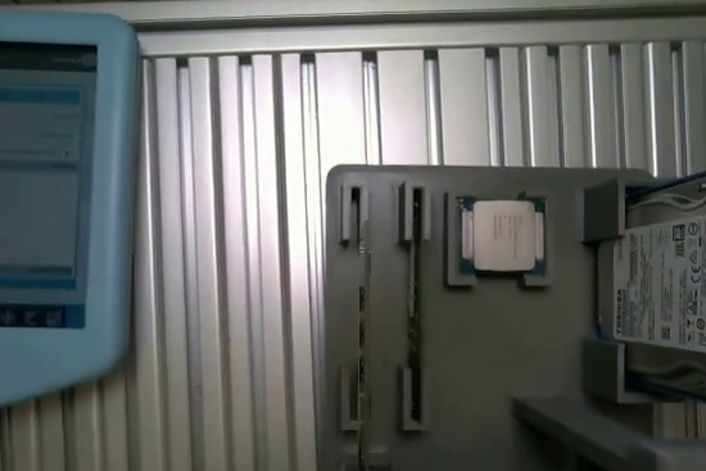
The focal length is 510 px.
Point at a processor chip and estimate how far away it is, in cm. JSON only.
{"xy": [499, 235], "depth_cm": 30.1}
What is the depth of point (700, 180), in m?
0.23
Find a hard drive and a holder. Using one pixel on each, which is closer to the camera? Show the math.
Hard drive: at (675, 299), depth: about 24.0 cm
Holder: at (480, 349), depth: about 31.3 cm
Comparison: 24.0 < 31.3
Closer to the camera: hard drive
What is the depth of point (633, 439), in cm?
19.8
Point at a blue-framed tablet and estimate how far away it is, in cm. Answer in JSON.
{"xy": [5, 208], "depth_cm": 28.6}
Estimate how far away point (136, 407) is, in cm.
31.9
